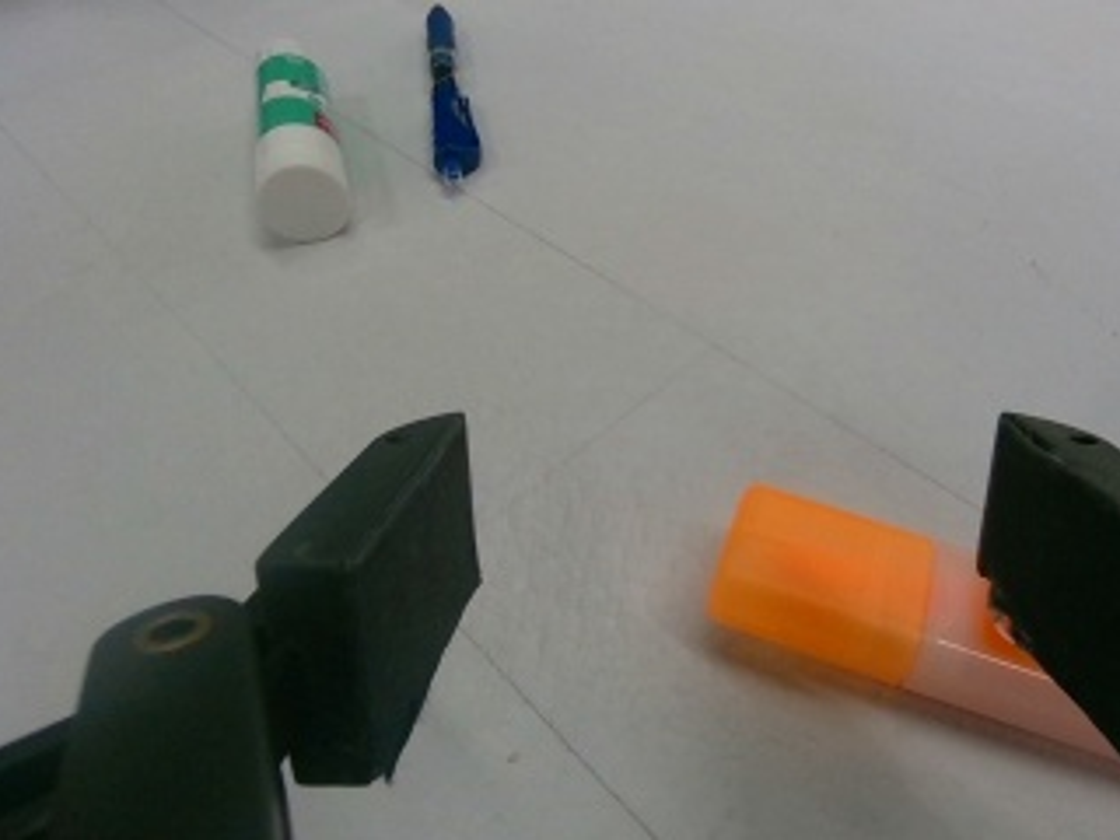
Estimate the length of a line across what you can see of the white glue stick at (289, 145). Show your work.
Real size ~ 2.3 cm
Edges: (255, 150), (335, 140)
Size in the image = sqrt((335 - 255)**2 + (150 - 140)**2) = 81 px
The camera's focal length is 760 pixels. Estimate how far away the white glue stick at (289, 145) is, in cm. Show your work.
Distance from the camera = focal length * real size / size in the image = 760 * 2.3 / 81 = 21.6 cm
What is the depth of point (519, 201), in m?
0.244
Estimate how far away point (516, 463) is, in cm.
17.4
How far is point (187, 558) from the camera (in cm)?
15.9
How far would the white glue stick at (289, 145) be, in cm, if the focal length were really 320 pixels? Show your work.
Distance from the camera = focal length * real size / size in the image = 320 * 2.3 / 81 = 9.1 cm
